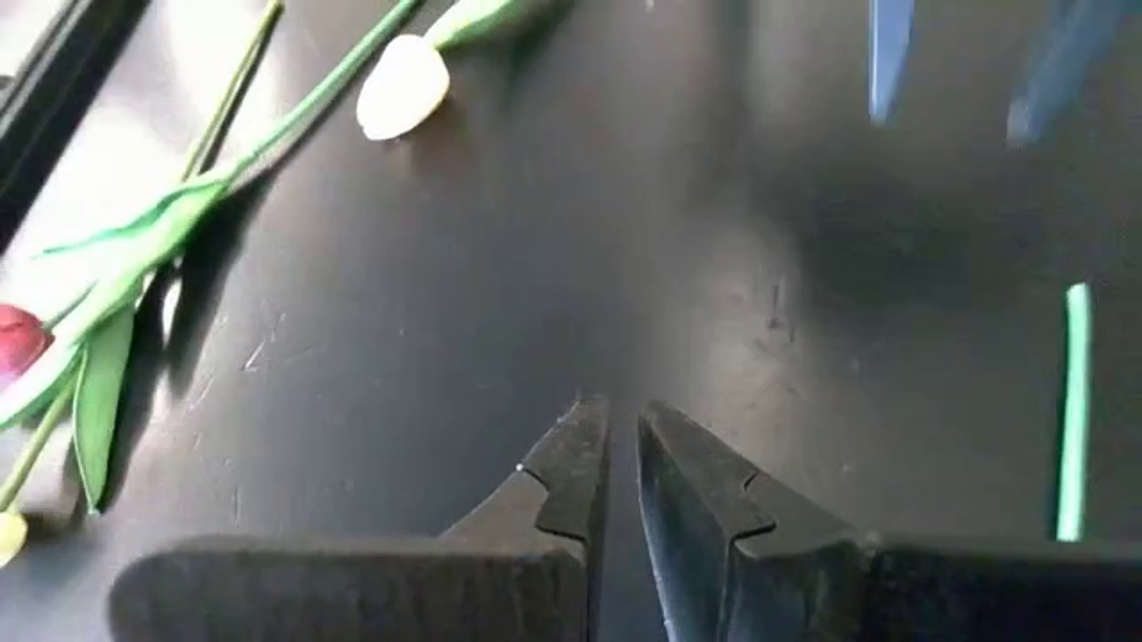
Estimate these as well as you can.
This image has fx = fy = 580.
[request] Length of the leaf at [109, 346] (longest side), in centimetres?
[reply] I make the leaf at [109, 346] about 6.9 centimetres.
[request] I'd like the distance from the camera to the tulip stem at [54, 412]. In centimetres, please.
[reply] Roughly 23.0 centimetres.
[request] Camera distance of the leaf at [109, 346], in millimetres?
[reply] Its depth is about 239 millimetres.
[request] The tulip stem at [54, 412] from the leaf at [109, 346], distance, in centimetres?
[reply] Close to 3.1 centimetres.
